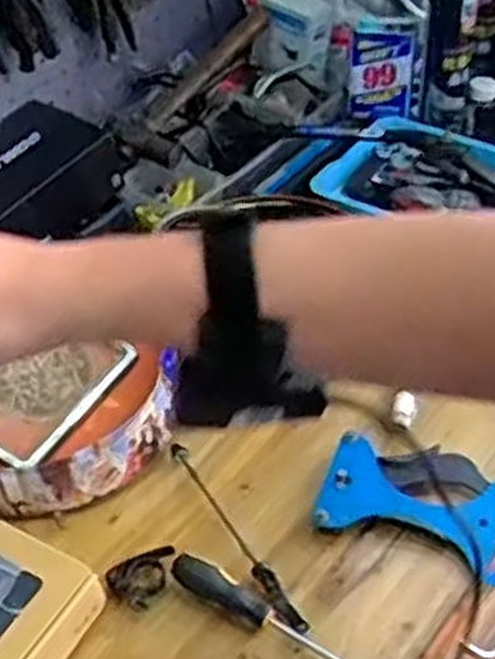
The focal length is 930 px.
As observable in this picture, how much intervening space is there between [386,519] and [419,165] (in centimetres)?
58.5

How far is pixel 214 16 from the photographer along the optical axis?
140.0 centimetres

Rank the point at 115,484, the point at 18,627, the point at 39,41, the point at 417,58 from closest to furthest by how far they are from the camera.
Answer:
the point at 18,627, the point at 115,484, the point at 39,41, the point at 417,58

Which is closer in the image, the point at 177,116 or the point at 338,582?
the point at 338,582

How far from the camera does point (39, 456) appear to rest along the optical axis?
919 millimetres

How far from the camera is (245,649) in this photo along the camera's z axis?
2.722 ft

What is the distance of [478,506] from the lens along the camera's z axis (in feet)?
3.02

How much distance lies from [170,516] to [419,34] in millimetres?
759

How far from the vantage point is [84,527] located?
937mm

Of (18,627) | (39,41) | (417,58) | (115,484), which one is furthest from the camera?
(417,58)

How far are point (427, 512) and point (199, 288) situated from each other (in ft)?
2.00

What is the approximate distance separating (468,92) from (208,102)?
388mm

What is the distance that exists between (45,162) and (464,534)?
2.193ft

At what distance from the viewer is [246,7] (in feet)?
4.73

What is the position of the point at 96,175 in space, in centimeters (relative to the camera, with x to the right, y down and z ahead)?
(-19.2, -19.4, 119.4)

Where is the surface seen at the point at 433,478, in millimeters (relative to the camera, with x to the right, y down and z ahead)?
(191, 152, 942)

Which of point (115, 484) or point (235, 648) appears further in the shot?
point (115, 484)

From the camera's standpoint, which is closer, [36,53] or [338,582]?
[338,582]

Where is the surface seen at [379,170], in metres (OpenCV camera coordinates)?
(0.187, -0.224, 1.330)

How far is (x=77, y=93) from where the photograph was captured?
1.31 meters

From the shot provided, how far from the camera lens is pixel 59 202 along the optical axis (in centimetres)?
119.5

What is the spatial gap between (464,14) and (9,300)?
107.8 centimetres

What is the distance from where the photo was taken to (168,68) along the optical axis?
1.39m
